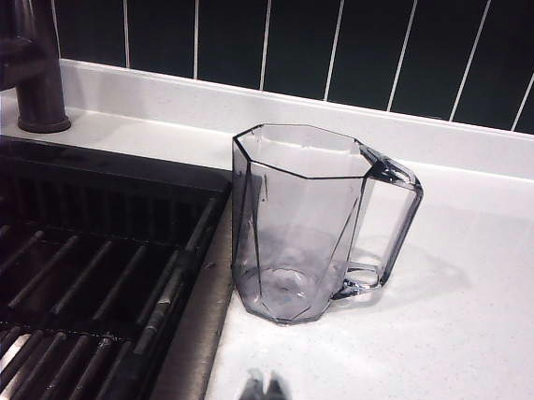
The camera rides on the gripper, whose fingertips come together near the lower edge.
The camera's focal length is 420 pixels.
How far do the fingertips need to slide left or right to match up with the ribbed dark rack near (83, 299), in millimetres?
Answer: left: 170
After going 120 mm forward, am I still short of the ribbed dark rack near (83, 299)? Reply YES or NO.
Answer: YES
